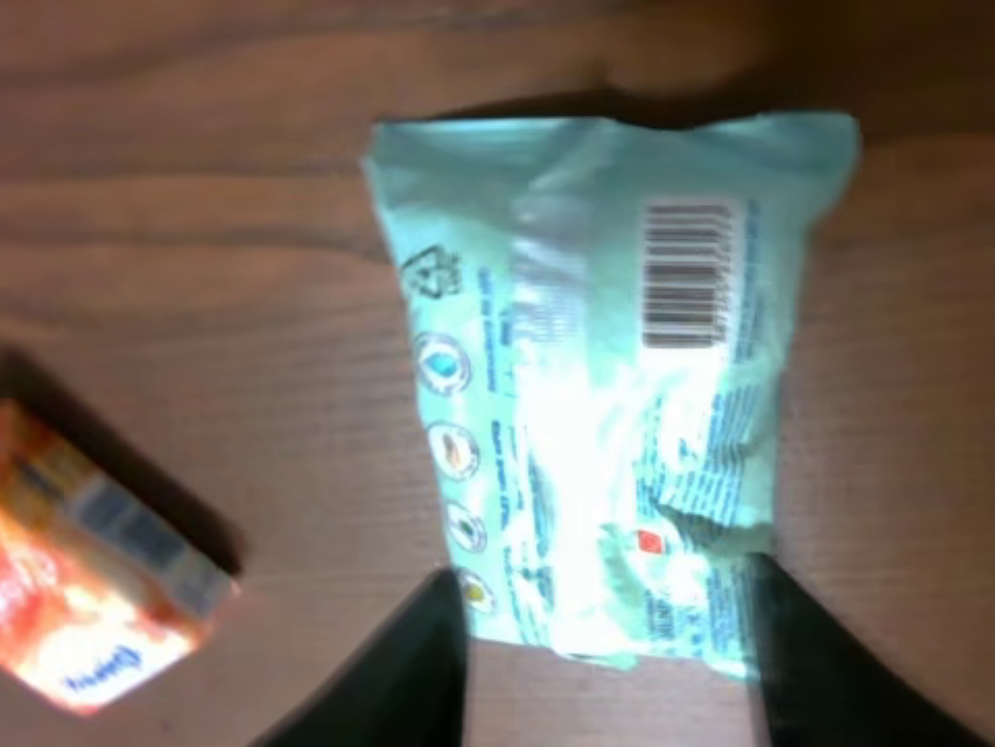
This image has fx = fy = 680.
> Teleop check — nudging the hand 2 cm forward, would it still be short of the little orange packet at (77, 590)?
yes
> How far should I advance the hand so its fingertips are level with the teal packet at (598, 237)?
0.029 m
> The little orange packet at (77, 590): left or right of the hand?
left
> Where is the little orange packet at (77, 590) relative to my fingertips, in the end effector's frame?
left 0.123 m, down 0.043 m, forward 0.051 m
